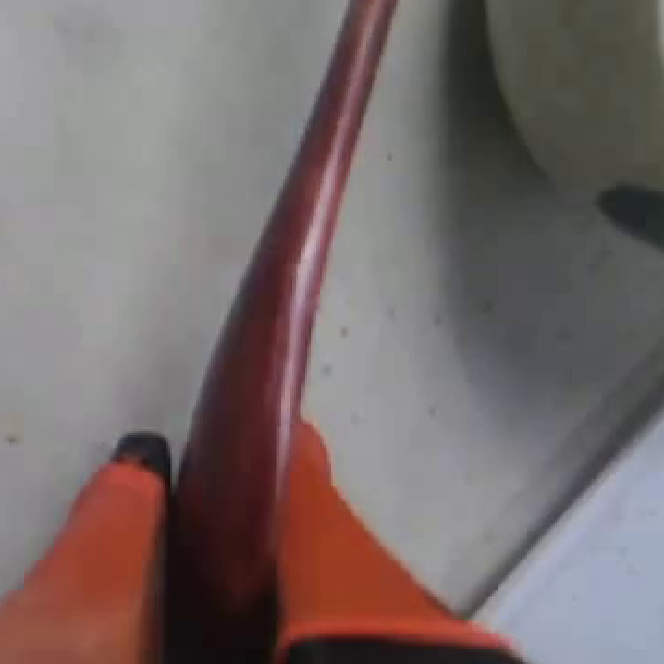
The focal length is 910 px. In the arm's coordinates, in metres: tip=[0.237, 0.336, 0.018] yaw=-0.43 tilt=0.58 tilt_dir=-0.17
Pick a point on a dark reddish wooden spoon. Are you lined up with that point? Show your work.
Dark reddish wooden spoon: at (320, 202)
Going straight down, the gripper lands at: (110, 438)
Offset right in the image ≈ 0.000 m
Offset up in the image ≈ 0.043 m
Image right, in the arm's axes = (cos(yaw), sin(yaw)) = (cos(-0.43), sin(-0.43)) = (0.909, -0.417)
Image up, in the arm's axes = (-sin(yaw), cos(yaw)) = (0.417, 0.909)
Move = offset right · image right + offset up · image up = 0.000 · (0.909, -0.417) + 0.043 · (0.417, 0.909) = (0.018, 0.039) m
New position = tip + move = (0.237, 0.336) + (0.018, 0.039) = (0.255, 0.375) m
Distance to move = √(0.018² + 0.039²) = 0.043 m
Lined up (within 0.02 m)? 0.043 ≥ 0.02, so no
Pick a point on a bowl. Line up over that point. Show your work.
Bowl: at (572, 37)
Going straight down, the gripper lands at: (110, 438)
Offset right in the image ≈ 0.060 m
Offset up in the image ≈ 0.063 m
Image right, in the arm's axes = (cos(yaw), sin(yaw)) = (cos(-0.43), sin(-0.43)) = (0.909, -0.417)
Image up, in the arm's axes = (-sin(yaw), cos(yaw)) = (0.417, 0.909)
Move = offset right · image right + offset up · image up = 0.060 · (0.909, -0.417) + 0.063 · (0.417, 0.909) = (0.081, 0.032) m
New position = tip + move = (0.237, 0.336) + (0.081, 0.032) = (0.318, 0.368) m
Distance to move = √(0.081² + 0.032²) = 0.087 m
Lined up already (within 0.02 m)? 0.087 ≥ 0.02, so no
